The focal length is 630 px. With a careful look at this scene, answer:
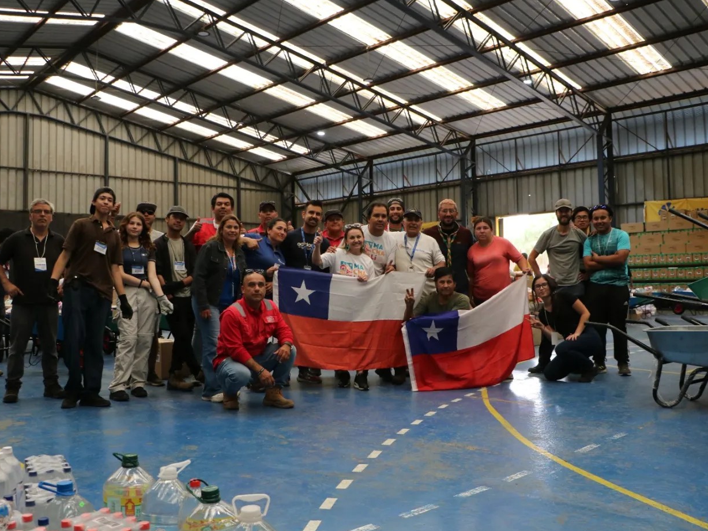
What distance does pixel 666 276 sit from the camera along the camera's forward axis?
59.4ft

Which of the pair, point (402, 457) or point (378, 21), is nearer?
point (402, 457)

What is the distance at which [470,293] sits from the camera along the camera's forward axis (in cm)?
714

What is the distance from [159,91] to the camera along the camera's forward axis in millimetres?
22201

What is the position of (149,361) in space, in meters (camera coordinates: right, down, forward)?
(-2.30, 1.08, 7.08)

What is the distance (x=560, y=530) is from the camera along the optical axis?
2713 mm

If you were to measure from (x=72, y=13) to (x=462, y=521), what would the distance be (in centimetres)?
1738

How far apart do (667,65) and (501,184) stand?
8.13m

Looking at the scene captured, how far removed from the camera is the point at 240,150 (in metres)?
27.9

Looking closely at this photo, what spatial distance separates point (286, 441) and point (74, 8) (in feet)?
51.7

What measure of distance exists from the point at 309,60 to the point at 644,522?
1686 cm

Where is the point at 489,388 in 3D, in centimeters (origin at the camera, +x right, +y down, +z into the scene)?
(137, 125, 644)

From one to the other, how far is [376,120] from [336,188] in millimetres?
8308

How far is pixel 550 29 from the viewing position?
14.8 metres

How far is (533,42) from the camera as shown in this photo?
15696 mm

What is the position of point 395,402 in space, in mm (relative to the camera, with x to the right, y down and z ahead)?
(380, 1244, 5771)

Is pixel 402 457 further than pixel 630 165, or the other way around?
pixel 630 165

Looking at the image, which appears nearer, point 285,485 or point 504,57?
point 285,485

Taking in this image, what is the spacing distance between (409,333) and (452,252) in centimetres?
106

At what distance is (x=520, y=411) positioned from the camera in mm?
5269

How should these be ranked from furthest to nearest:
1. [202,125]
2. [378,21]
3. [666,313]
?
[202,125] > [666,313] > [378,21]

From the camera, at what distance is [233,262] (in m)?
6.08

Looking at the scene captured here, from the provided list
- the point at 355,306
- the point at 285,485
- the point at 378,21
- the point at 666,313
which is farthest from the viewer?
the point at 666,313
